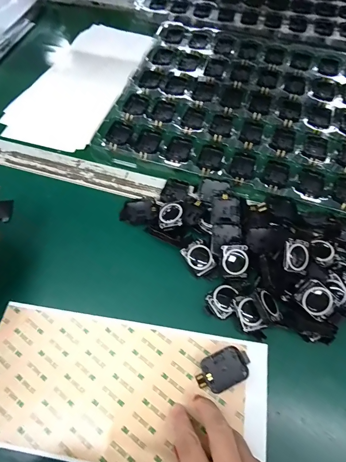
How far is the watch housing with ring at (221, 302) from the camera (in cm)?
31.0
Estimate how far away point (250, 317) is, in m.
0.293
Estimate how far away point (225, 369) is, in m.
0.276
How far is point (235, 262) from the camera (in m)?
0.309
